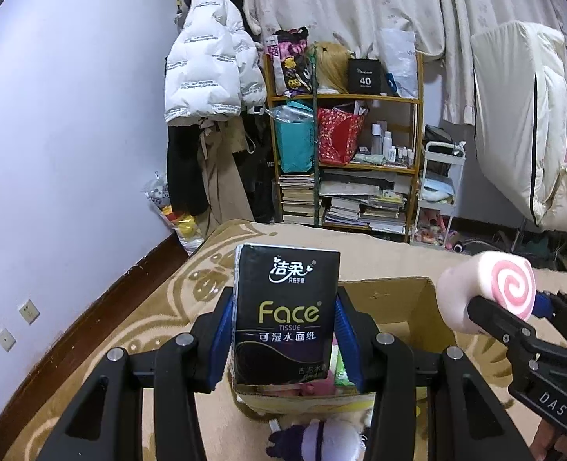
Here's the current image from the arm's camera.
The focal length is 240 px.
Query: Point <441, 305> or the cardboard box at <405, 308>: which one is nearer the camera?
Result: point <441, 305>
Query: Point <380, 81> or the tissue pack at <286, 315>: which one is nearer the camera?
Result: tissue pack at <286, 315>
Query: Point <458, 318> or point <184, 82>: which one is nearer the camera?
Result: point <458, 318>
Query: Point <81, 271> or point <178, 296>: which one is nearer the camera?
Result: point <178, 296>
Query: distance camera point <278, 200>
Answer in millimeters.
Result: 1251
